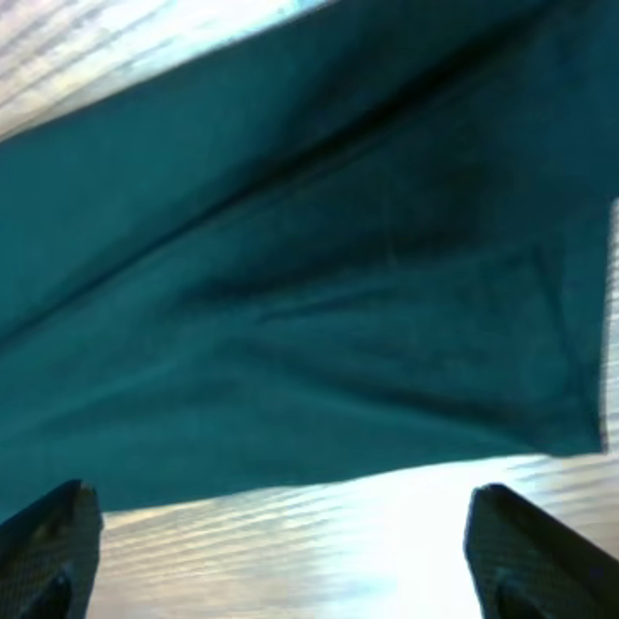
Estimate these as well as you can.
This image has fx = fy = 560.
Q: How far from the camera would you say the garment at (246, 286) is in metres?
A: Roughly 0.222 metres
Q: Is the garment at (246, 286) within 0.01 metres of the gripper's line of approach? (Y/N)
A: N
